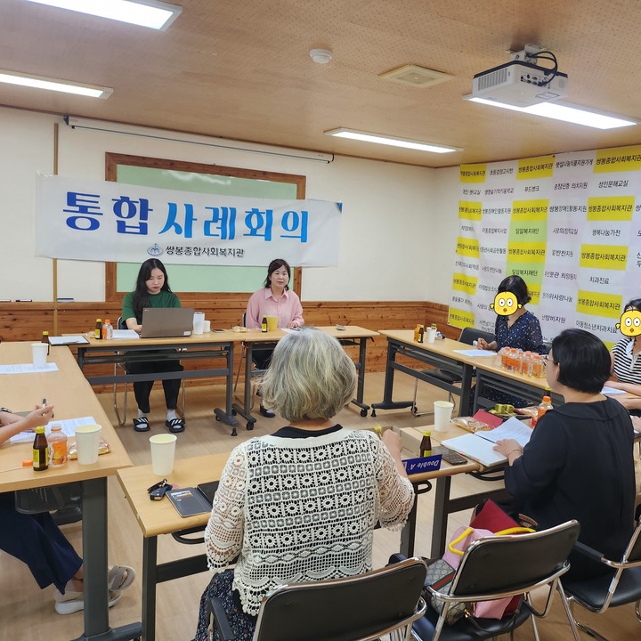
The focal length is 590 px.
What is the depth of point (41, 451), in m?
1.897
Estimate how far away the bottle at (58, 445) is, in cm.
192.0
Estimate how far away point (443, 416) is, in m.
2.480
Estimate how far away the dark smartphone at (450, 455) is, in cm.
223.1
